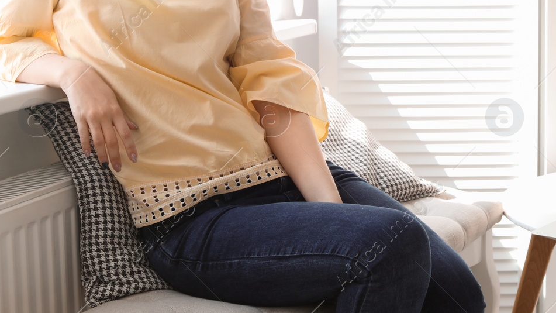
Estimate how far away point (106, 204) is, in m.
4.088
